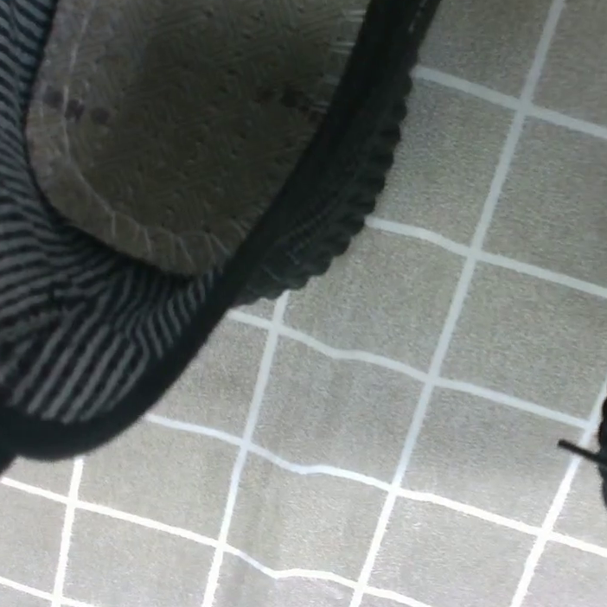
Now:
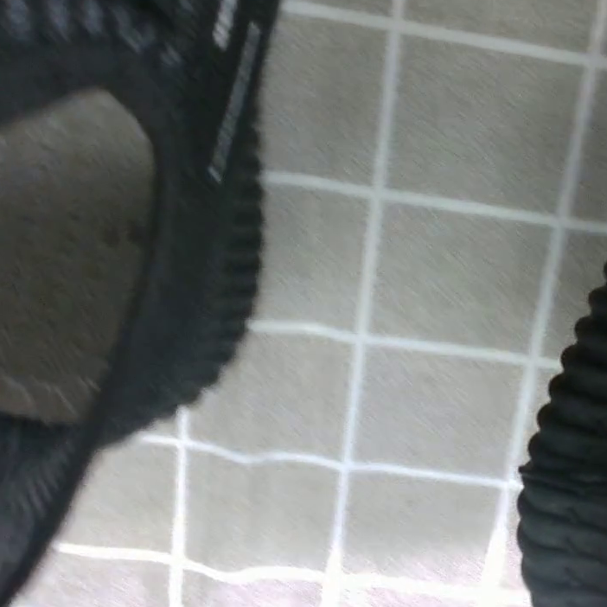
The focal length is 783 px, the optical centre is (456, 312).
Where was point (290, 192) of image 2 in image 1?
[436, 90]
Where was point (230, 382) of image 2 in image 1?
[335, 275]
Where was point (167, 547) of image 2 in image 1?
[238, 428]
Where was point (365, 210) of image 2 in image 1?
[506, 121]
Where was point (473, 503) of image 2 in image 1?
[549, 438]
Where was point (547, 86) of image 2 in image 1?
out of view
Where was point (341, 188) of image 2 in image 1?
[487, 93]
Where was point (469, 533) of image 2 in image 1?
[539, 467]
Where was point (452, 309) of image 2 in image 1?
[572, 238]
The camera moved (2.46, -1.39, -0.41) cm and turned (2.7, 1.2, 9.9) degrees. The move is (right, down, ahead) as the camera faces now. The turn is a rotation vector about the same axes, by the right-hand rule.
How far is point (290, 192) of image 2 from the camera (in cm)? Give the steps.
In image 1: (436, 90)
Lens distortion: small
Without the rotation = (436, 90) rotated by (-2.7, -1.2, -9.9) degrees = (386, 137)
Disparity in x = 386 - 290 = 96 px
Pixels from centre = 386 - 456 = -70 px
Depth = (focal length * move right - pixels from centre * move ahead) / disparity = (783 * 2.46 - (-70) * (-0.41)) / 96 = (1926.18 - 28.7) / 96 = 1897.48 / 96 = 19.8 cm
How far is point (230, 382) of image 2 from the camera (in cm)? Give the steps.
In image 1: (335, 275)
Lens distortion: small
Without the rotation = (335, 275) rotated by (-2.7, -1.2, -9.9) degrees = (317, 335)
Disparity in x = 317 - 230 = 87 px
Pixels from centre = 317 - 456 = -139 px
Depth = (focal length * move right - pixels from centre * move ahead) / disparity = (783 * 2.46 - (-139) * (-0.41)) / 87 = (1926.18 - 56.99) / 87 = 1869.19 / 87 = 21.5 cm
